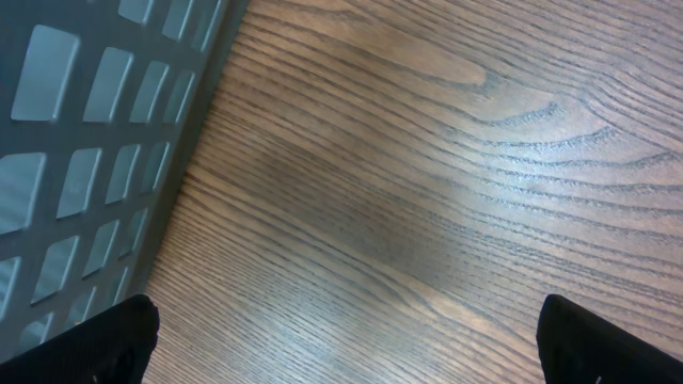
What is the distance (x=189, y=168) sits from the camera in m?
0.223

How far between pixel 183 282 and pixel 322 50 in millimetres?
177

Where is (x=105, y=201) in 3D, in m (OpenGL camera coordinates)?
(-0.097, -0.003, -0.141)

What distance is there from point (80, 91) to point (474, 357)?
0.231 meters

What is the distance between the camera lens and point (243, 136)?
21.4cm

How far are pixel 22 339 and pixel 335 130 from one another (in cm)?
16.7

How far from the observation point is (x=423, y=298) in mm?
208

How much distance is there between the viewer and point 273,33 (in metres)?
0.203

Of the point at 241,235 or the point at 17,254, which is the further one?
the point at 241,235

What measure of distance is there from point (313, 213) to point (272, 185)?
0.102ft

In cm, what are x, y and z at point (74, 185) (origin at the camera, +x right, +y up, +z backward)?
(-9.5, 0.3, -12.1)

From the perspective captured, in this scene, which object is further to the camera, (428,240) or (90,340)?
(428,240)

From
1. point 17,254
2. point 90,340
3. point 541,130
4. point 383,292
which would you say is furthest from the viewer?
point 383,292

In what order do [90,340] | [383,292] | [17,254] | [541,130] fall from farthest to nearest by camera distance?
[383,292] > [541,130] > [17,254] > [90,340]

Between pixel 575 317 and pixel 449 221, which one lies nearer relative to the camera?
pixel 575 317

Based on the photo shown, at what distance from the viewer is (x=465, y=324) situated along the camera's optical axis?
206mm

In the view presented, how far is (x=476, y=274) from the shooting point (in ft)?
0.661

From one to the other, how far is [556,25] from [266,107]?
16.5cm

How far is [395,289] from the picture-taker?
21.1 centimetres

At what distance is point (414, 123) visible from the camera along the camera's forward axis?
0.197 metres

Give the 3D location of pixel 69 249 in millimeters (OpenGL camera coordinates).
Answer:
(-107, -22, -135)

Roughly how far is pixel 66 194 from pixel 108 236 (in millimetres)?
41

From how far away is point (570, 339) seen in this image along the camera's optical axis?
0.267ft
